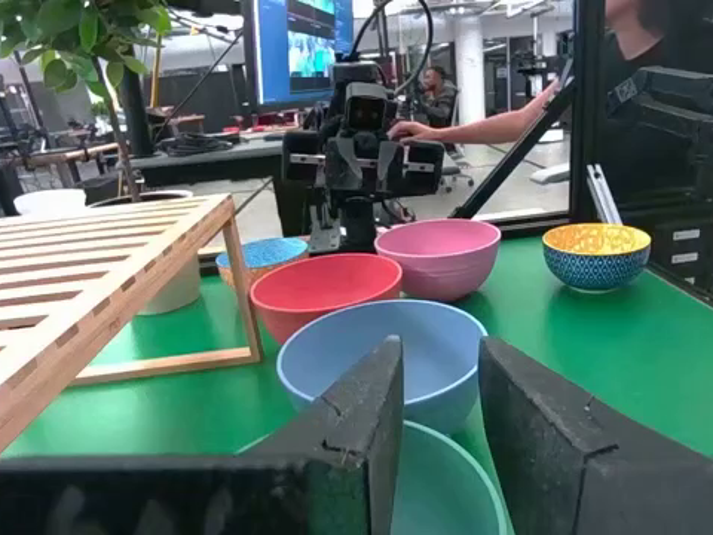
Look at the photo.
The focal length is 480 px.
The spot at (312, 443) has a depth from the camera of 6.1 cm.
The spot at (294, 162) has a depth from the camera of 56.7 cm.
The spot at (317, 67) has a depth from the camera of 129.9 cm.
